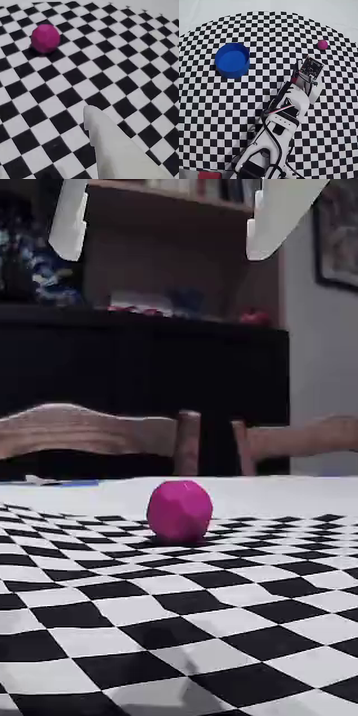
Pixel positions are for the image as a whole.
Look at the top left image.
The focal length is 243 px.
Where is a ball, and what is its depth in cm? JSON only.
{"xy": [45, 38], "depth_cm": 26.3}
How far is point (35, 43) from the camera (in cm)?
26.9
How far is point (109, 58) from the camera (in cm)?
27.8
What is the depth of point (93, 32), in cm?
31.1
